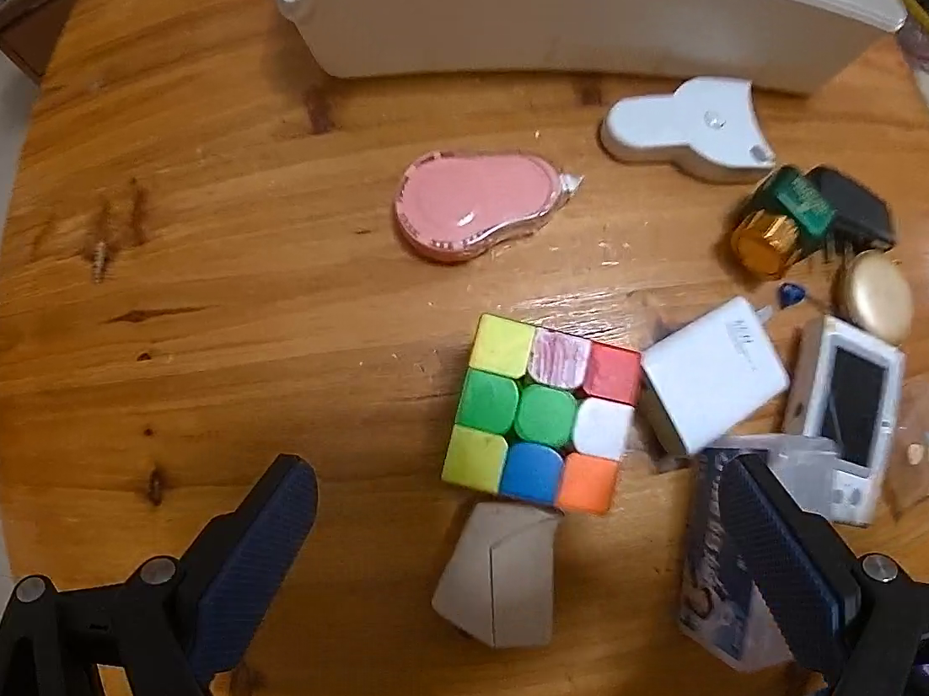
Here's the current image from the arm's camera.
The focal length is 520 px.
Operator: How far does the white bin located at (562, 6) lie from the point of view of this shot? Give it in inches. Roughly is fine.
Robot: Approximately 7 in.
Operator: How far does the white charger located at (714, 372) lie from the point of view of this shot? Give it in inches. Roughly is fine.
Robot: Approximately 7 in.
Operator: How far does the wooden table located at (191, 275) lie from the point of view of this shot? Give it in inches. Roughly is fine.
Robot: Approximately 8 in.
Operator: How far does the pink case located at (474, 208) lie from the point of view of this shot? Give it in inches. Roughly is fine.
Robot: Approximately 8 in.
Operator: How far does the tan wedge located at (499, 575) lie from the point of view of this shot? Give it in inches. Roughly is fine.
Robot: Approximately 7 in.
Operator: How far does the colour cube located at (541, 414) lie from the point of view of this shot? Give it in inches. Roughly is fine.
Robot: Approximately 6 in.
